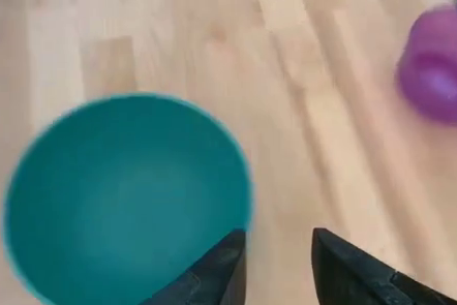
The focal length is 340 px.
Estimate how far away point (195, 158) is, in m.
0.263
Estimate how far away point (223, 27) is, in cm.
35.2
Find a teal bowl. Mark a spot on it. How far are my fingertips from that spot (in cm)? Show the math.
Where the fingertips would meet: at (285, 247), depth ~ 11.0 cm
Teal bowl: at (128, 197), depth ~ 27.0 cm
Ahead = object depth - fingertip depth = 27.0 - 11.0 = 16.0 cm
Right of the fingertips ~ -11.1 cm
Down from the fingertips ~ -1.2 cm
Total distance = sqrt(ahead**2 + right**2 + down**2) = sqrt(16.0**2 + (-11.1)**2 + (-1.2)**2) = 19.5 cm
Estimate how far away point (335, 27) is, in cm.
36.7
